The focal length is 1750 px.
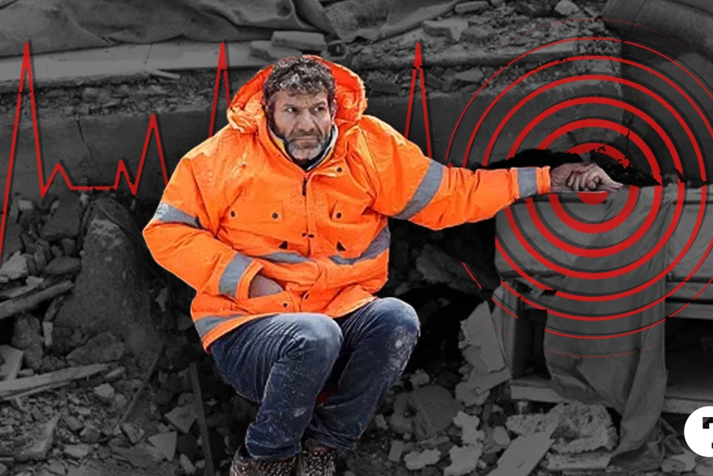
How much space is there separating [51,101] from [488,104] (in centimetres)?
176

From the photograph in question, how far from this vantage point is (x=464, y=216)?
6259mm

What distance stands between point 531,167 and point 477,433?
40.3 inches

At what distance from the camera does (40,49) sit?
7.21 m

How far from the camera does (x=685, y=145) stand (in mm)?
6997

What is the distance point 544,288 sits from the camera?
6418 millimetres

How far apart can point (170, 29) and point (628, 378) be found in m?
2.37

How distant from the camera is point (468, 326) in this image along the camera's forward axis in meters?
6.76

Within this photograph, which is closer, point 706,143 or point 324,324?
point 324,324

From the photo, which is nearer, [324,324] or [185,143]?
[324,324]

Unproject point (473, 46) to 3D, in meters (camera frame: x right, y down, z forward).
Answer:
(0.46, -0.76, 6.94)

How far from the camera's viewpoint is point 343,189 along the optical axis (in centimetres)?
608

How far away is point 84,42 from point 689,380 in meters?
2.80

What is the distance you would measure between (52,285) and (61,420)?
1.90ft

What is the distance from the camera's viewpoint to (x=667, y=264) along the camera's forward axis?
6238 mm

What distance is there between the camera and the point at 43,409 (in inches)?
258

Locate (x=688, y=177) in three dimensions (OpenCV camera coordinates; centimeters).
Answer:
(133, -24, 701)

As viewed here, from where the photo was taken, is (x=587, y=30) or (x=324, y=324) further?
(x=587, y=30)

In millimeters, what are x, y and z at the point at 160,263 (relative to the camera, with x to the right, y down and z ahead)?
(-686, 90, 6119)

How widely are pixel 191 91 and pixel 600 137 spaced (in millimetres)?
1629

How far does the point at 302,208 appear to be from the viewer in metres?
6.02
